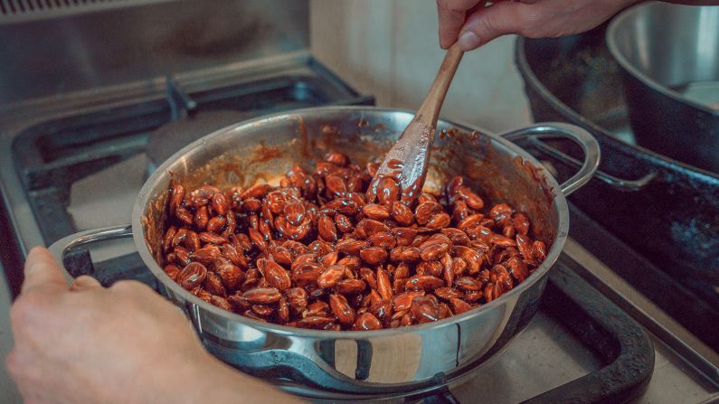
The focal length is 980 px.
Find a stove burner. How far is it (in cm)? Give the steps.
Location: (187, 133)
Opposite edges: (145, 153), (250, 112)
Span in the image = √((250 − 145)² + (153 − 112)²) = 113 px
Real span ≈ 9.3 cm
Depth = focal length × real span / span in the image = 980 × 9.3 / 113 = 80.7 cm
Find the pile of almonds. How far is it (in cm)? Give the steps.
Location: (345, 250)
Opposite edges: (163, 245), (545, 253)
Span in the image = √((545 − 163)² + (253 − 245)²) = 382 px
Real span ≈ 24.7 cm
Depth = focal length × real span / span in the image = 980 × 24.7 / 382 = 63.4 cm
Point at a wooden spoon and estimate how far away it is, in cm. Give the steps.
Location: (418, 136)
Opposite edges: (371, 202), (458, 46)
Span in the image = √((458 − 371)² + (202 − 46)²) = 179 px
Real span ≈ 12.5 cm
Depth = focal length × real span / span in the image = 980 × 12.5 / 179 = 68.4 cm
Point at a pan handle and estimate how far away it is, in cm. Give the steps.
Location: (572, 136)
Opposite edges: (530, 126), (596, 169)
Span in the image = √((596 − 530)² + (169 − 126)²) = 79 px
Real span ≈ 5.3 cm
Depth = focal length × real span / span in the image = 980 × 5.3 / 79 = 65.7 cm
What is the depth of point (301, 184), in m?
0.711
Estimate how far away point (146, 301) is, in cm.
50.7
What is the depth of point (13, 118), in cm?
88.2
